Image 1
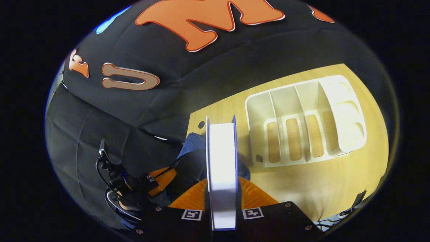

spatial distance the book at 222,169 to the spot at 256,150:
27.8 centimeters
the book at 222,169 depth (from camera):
12.2 centimeters
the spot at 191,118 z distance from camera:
87.4 centimeters
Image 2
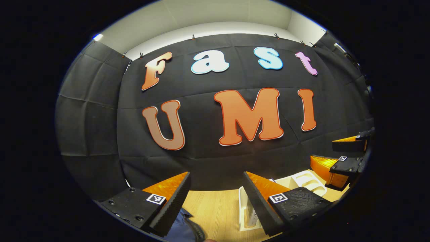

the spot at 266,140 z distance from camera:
52.7 centimeters
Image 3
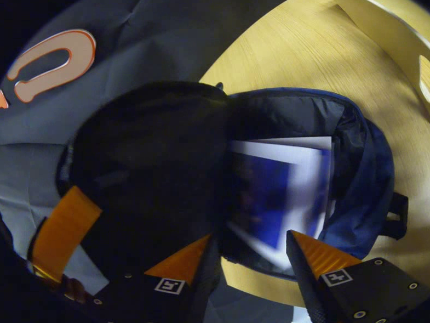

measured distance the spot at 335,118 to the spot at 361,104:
5.4 centimeters
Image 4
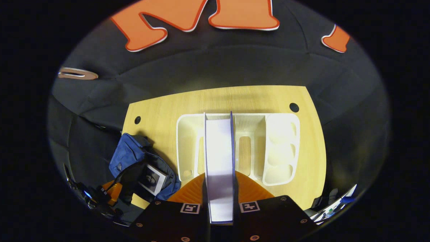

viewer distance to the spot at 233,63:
34.3 centimeters
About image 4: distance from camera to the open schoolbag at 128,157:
40.6 centimeters
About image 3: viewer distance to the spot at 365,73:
15.1 centimeters
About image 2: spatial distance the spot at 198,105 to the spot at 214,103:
8.4 centimeters
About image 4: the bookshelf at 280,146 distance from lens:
27.7 centimeters
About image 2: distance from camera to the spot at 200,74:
57.9 centimeters
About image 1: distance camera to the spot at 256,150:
36.3 centimeters
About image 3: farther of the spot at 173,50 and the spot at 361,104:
the spot at 173,50
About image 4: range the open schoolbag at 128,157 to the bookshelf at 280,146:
60.6 centimeters
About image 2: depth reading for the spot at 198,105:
56.4 centimeters
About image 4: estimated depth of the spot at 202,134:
48.5 centimeters
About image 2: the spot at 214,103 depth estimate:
55.6 centimeters
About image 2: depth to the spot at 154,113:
57.7 centimeters
